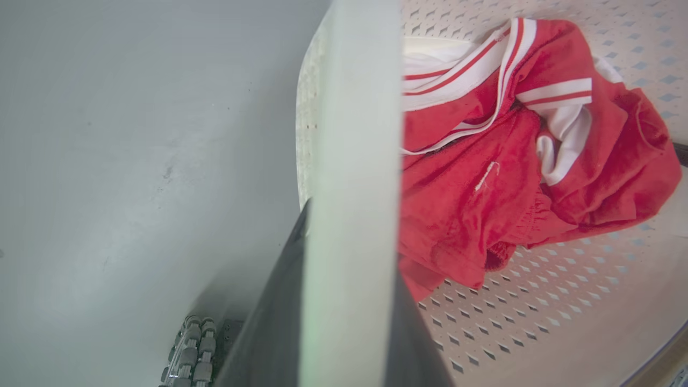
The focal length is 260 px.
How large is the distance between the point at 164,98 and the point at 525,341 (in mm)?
397

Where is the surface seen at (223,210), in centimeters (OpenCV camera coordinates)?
(-13.5, 2.8, 29.9)

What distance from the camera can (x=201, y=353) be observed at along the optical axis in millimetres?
274

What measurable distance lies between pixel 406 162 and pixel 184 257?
10.43 inches

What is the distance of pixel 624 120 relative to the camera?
0.19m

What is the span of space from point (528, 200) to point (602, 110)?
8.7 cm

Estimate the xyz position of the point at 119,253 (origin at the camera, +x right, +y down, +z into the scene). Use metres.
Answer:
(-0.244, 0.074, 0.280)

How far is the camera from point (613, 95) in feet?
0.67

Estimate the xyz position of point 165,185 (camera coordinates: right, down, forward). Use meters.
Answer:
(-0.188, 0.000, 0.278)

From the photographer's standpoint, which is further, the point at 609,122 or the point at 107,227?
the point at 107,227

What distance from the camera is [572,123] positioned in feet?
0.68

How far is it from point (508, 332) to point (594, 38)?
26.4cm

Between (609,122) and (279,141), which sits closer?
(609,122)

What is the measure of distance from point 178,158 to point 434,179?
0.841 ft

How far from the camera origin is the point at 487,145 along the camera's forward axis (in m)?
0.23

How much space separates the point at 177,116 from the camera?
0.26 meters

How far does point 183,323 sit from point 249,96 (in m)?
0.28

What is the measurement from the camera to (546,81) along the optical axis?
0.21m

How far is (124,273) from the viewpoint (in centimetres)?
28.4

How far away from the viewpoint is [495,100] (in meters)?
0.23
